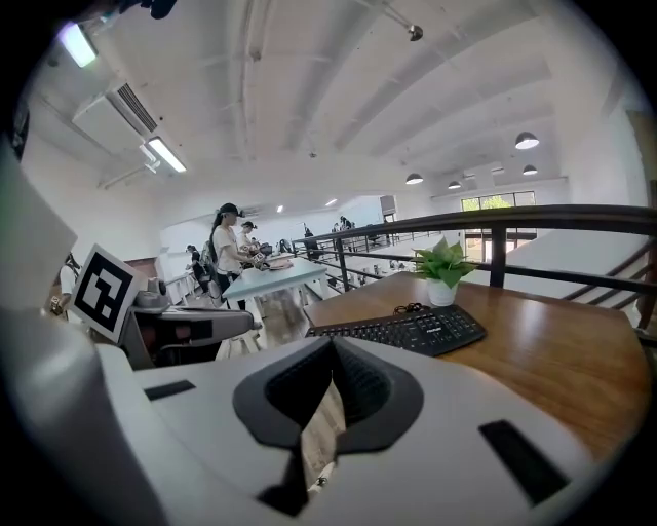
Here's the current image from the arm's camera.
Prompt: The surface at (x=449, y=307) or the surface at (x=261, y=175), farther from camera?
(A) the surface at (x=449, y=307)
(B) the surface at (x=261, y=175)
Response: B

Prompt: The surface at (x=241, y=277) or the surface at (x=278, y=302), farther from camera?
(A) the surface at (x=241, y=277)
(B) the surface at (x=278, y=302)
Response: B

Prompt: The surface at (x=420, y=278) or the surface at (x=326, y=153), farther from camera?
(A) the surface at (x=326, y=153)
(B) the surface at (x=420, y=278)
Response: A

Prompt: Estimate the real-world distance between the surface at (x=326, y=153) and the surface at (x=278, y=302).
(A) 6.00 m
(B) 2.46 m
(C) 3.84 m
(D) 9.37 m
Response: C

